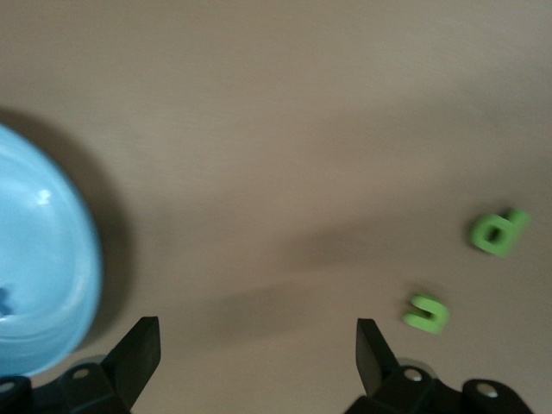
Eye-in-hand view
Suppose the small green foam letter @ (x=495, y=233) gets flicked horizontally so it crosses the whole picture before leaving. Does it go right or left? left
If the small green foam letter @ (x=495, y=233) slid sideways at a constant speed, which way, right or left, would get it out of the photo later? left
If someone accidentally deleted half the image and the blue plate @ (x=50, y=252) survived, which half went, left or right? right
